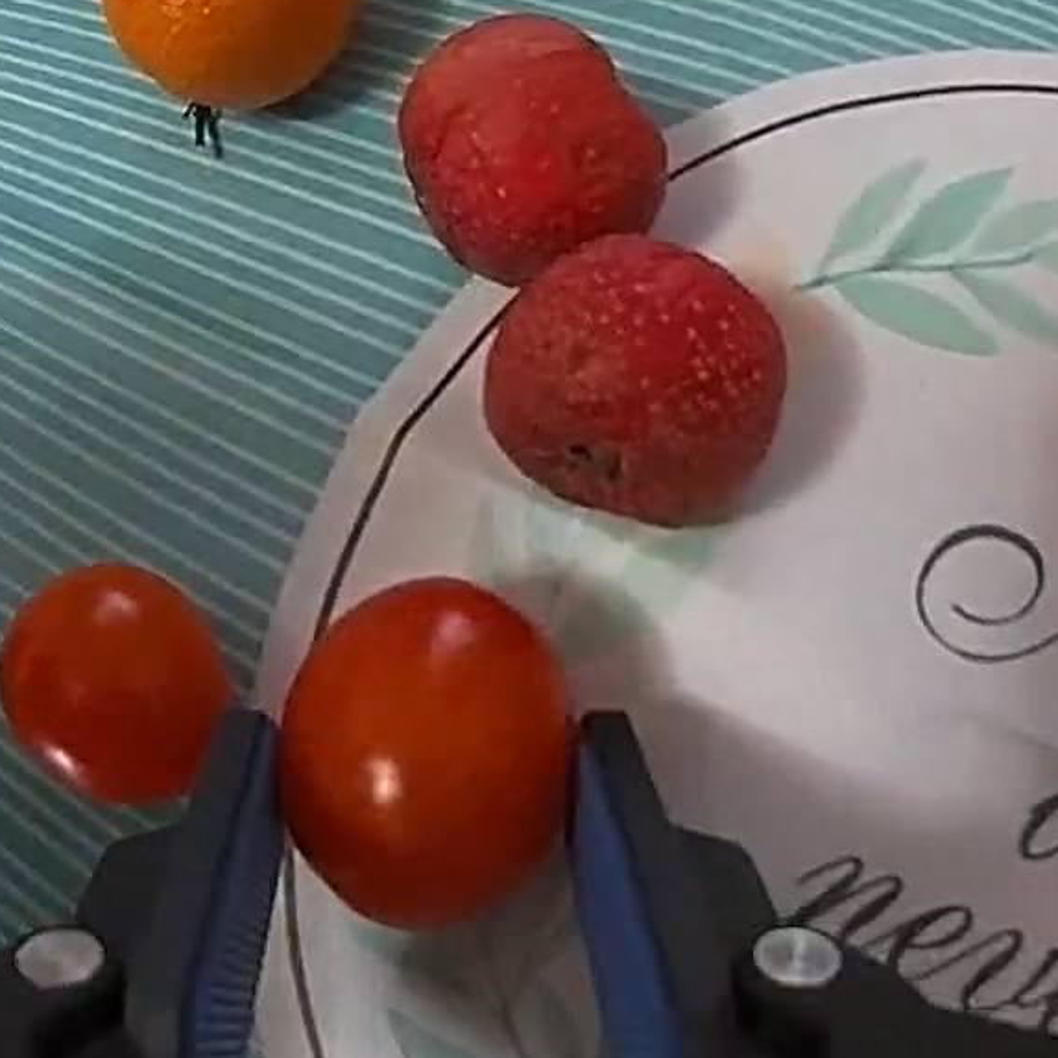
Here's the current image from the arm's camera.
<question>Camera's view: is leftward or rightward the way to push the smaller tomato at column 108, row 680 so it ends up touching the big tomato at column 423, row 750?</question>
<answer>Rightward.</answer>
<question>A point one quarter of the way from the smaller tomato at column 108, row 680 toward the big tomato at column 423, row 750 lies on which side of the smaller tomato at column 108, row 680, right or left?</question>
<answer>Right.</answer>
